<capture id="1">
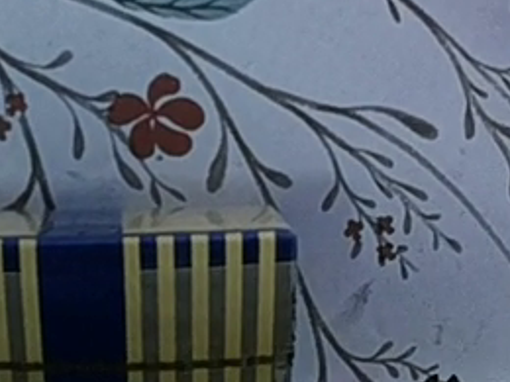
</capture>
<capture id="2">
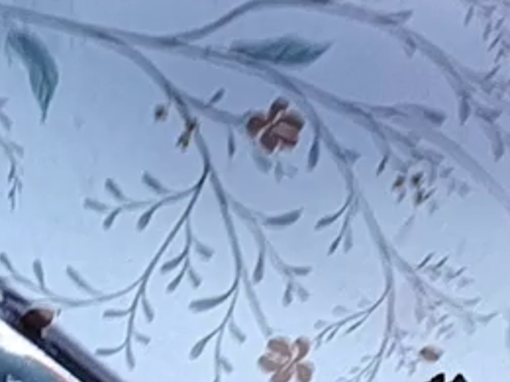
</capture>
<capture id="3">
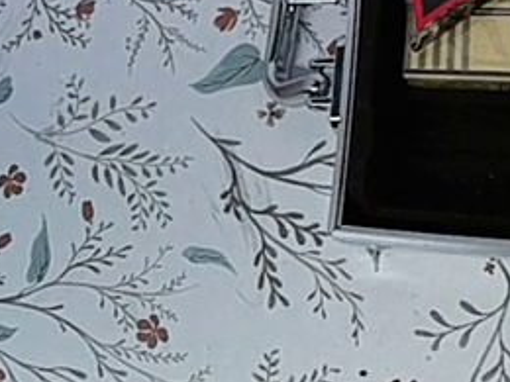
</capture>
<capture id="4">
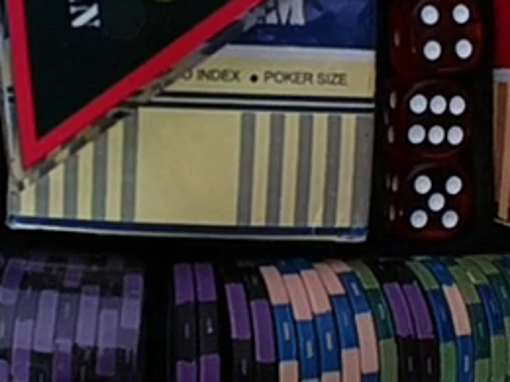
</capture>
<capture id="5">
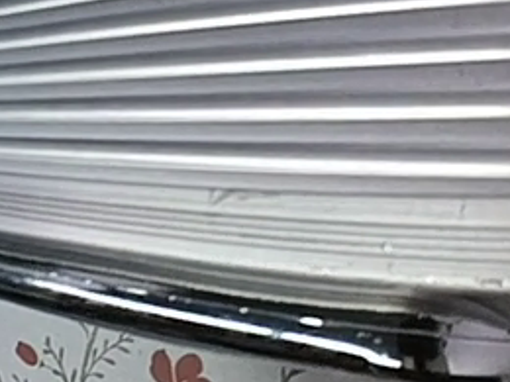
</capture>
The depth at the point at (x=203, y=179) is 6.9 cm.
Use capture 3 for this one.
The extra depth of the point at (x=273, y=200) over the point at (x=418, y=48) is 4.2 cm.
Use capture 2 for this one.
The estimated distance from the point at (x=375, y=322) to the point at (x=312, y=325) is 2.0 cm.
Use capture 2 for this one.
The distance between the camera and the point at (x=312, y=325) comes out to 20.6 cm.
